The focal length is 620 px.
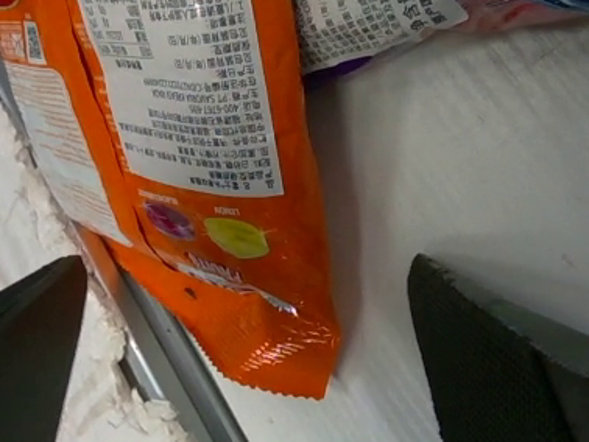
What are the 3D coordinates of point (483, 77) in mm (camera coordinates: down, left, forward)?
(-31, -41, 135)

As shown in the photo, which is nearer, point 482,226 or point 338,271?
point 482,226

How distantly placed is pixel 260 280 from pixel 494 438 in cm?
7.0

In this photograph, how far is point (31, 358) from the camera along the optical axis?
11.1 cm

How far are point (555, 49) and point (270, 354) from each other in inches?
4.07

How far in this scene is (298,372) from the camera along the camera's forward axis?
6.73 inches

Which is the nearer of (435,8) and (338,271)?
(435,8)

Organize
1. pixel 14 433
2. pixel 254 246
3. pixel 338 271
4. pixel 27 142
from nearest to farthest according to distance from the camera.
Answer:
pixel 14 433 → pixel 254 246 → pixel 338 271 → pixel 27 142

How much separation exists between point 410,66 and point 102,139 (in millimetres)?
83

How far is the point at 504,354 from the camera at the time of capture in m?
0.098

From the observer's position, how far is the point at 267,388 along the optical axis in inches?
6.86

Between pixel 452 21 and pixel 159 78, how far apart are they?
0.064 metres

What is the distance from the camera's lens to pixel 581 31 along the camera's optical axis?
0.121m

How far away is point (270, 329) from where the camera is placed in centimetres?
17.0

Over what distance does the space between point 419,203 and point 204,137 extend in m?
0.054

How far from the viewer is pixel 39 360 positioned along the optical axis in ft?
0.380

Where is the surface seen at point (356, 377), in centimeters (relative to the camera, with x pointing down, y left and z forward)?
(4.3, -1.7, 17.5)

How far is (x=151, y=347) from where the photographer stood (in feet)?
0.759

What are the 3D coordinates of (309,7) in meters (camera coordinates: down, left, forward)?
(-0.045, -0.003, 0.128)

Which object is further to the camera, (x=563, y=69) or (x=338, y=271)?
(x=338, y=271)

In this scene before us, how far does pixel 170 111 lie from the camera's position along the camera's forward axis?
0.138 metres

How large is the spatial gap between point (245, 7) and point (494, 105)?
5.8 cm

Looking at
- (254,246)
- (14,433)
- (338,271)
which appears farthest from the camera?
(338,271)
